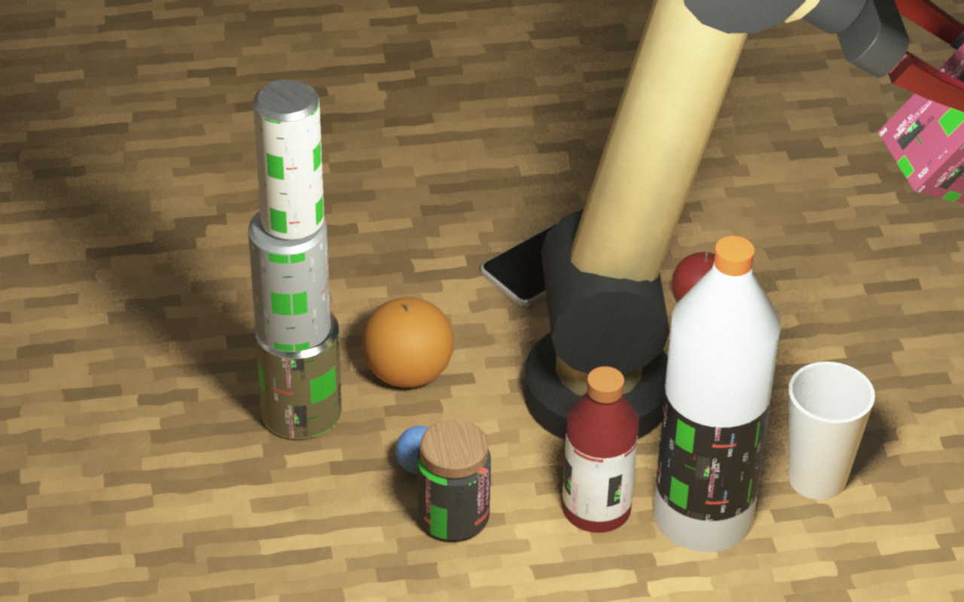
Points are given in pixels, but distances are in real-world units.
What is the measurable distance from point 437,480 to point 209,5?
826mm

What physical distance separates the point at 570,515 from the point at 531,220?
40.1cm

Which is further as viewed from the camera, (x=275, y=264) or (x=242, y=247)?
(x=242, y=247)

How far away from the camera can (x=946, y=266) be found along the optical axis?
2285 millimetres

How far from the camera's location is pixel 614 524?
202.2 centimetres

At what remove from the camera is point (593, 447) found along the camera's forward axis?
195.2 centimetres

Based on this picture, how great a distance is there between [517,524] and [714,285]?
318 mm

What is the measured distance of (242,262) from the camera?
2.273 m

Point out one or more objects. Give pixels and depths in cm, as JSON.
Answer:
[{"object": "jar", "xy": [453, 480], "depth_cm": 196.1}]

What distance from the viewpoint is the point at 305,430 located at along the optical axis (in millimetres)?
2088

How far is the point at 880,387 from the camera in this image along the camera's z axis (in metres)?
2.160

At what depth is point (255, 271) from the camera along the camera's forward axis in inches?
77.71

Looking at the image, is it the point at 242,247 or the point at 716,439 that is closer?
the point at 716,439

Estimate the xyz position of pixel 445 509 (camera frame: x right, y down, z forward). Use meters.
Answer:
(-0.031, 0.178, 1.982)

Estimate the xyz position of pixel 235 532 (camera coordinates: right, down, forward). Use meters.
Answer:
(-0.213, 0.200, 2.018)

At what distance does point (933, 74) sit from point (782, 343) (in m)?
0.440

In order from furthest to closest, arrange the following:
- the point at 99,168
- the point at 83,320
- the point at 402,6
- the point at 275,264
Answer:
the point at 402,6 > the point at 99,168 > the point at 83,320 > the point at 275,264

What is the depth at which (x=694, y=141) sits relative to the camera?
1.904 m
